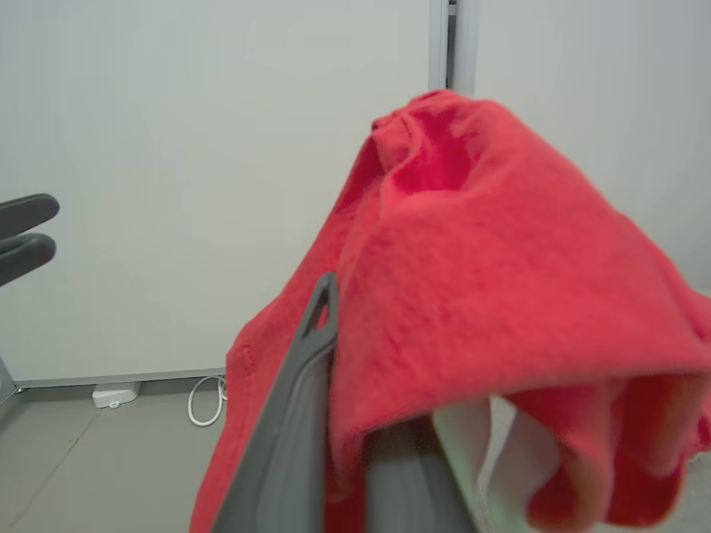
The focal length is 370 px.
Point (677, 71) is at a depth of 0.617 m.
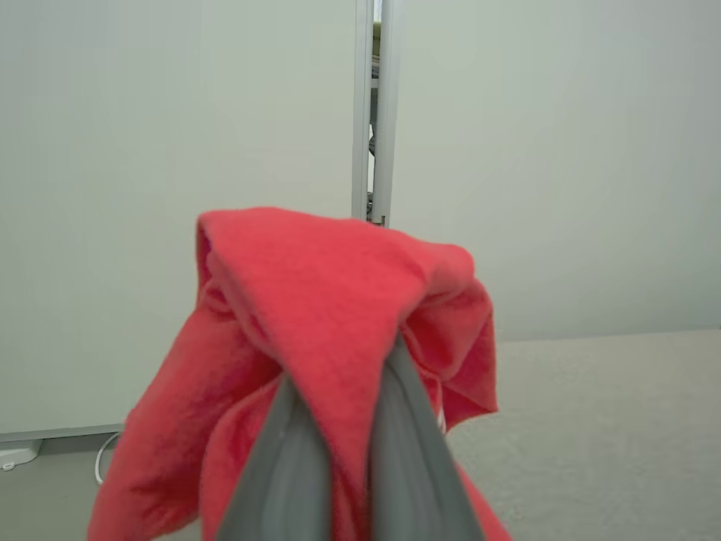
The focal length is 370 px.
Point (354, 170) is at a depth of 0.689 m.
